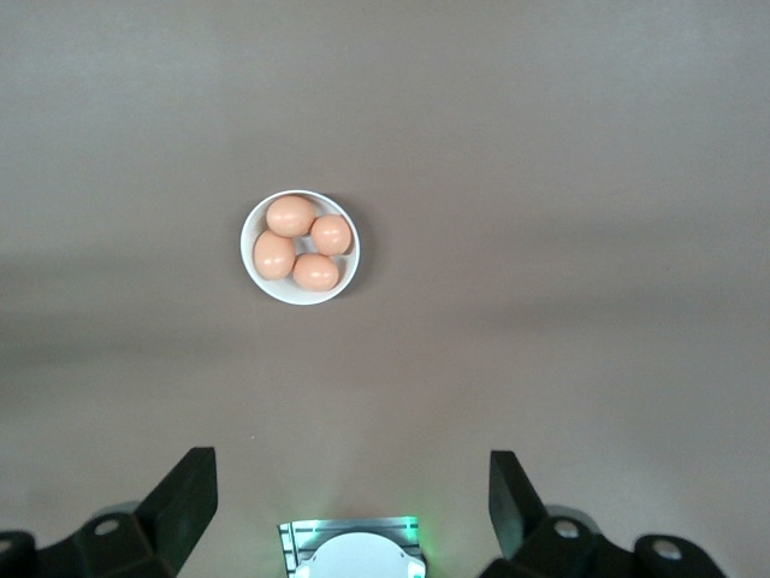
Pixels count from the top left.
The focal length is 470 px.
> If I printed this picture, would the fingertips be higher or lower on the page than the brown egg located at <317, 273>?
In the picture, the fingertips appear lower than the brown egg located at <317, 273>.
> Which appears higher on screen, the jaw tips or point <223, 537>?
In the image, the jaw tips appear higher than point <223, 537>.
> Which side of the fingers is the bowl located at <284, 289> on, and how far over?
That's 9.6 centimeters left.
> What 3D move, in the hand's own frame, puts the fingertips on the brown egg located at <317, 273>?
Move the gripper 5.9 centimeters left, 4.0 centimeters up and 32.3 centimeters forward.
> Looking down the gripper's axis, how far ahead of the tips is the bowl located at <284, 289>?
About 33.6 centimeters.
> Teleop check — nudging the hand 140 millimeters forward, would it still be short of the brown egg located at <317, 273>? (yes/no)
yes
